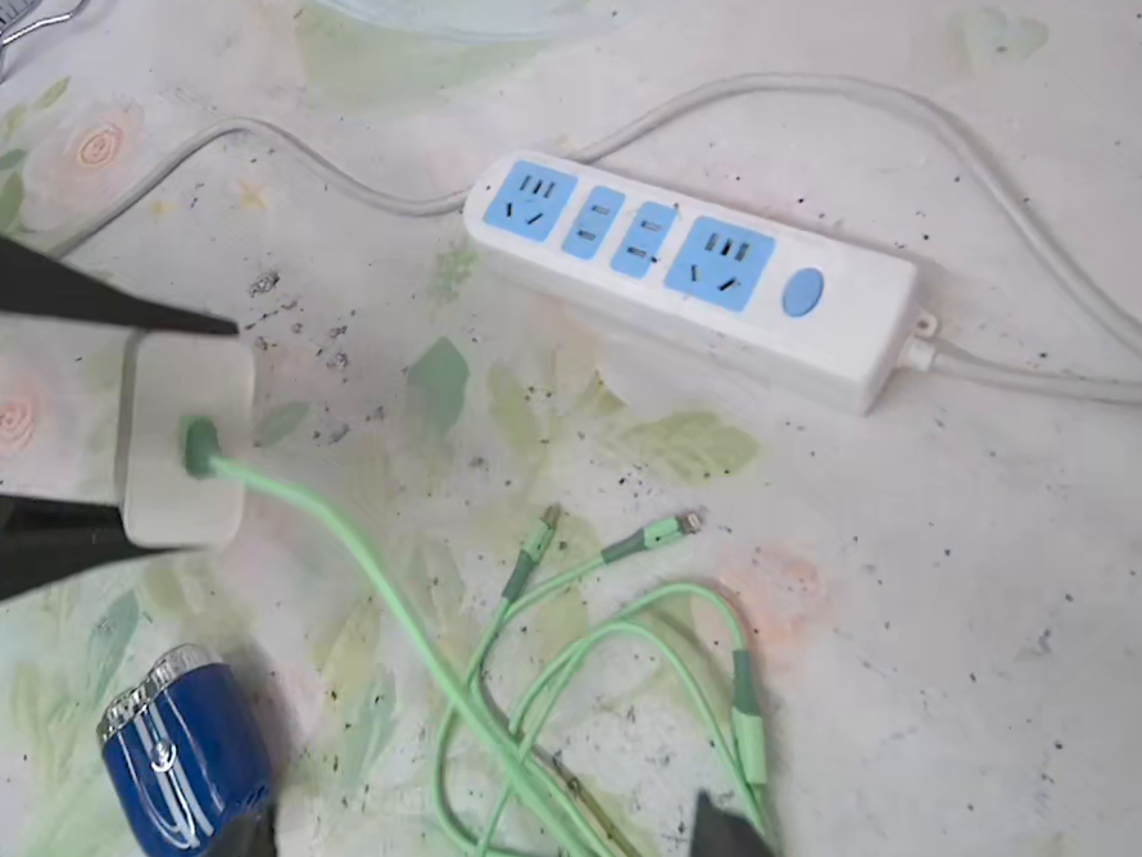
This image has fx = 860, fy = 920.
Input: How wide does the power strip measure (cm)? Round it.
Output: 6 cm.
